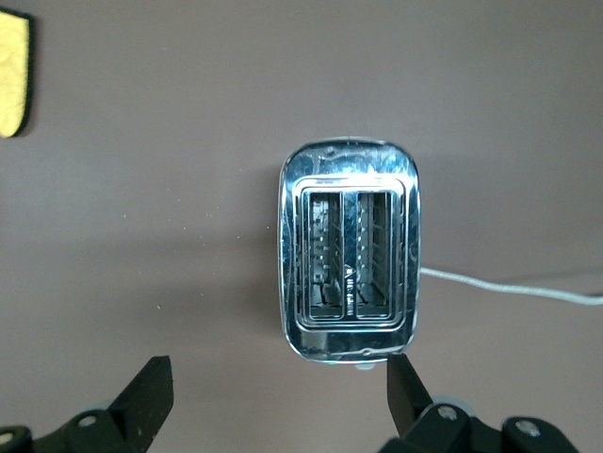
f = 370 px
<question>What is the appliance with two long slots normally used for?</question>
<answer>Toasting bread.</answer>
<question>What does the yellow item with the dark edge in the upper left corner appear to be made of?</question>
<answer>It appears to be made of soft fabric.</answer>
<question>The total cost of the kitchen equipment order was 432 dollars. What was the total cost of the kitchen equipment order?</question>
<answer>432 dollars.</answer>
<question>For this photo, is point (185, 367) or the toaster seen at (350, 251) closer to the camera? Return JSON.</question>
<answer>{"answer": "toaster seen at (350, 251)"}</answer>
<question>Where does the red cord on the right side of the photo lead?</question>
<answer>The cord is white, not red; it leads to the toaster.</answer>
